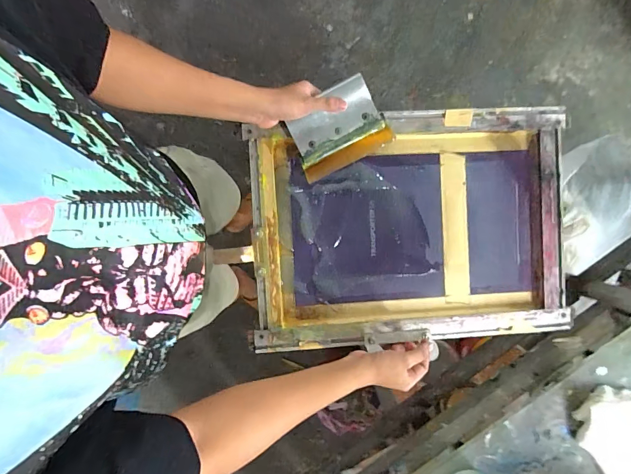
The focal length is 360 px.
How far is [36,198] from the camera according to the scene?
235 mm

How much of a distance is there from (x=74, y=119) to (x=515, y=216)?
0.68 m

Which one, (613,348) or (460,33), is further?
(460,33)

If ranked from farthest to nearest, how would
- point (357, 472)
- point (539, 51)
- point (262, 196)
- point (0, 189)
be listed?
1. point (539, 51)
2. point (357, 472)
3. point (262, 196)
4. point (0, 189)

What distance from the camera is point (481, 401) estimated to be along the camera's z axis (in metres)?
0.69

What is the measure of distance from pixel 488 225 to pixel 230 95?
0.51m

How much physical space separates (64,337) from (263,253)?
0.37 metres

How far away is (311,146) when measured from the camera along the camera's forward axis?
0.59m

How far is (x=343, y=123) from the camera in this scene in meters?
0.58

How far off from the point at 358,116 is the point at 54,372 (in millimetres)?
502

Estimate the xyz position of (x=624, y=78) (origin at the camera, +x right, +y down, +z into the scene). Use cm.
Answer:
(122.6, -62.6, 141.4)

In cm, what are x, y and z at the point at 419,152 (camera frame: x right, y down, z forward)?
(18.9, -15.3, 64.6)

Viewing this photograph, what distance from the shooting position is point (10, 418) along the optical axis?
0.685ft

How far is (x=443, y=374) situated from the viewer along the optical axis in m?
0.77

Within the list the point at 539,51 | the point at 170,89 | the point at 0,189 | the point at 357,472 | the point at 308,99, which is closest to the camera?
the point at 0,189

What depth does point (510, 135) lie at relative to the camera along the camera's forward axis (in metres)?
0.64

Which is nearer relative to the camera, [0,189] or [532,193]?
[0,189]

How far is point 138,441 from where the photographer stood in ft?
1.08

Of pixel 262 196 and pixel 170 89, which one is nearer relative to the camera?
pixel 170 89

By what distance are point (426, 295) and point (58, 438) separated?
56.9 cm

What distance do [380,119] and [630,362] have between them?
2.006ft

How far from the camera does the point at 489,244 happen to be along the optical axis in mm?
672

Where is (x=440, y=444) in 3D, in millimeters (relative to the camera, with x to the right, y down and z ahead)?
(242, 401, 692)
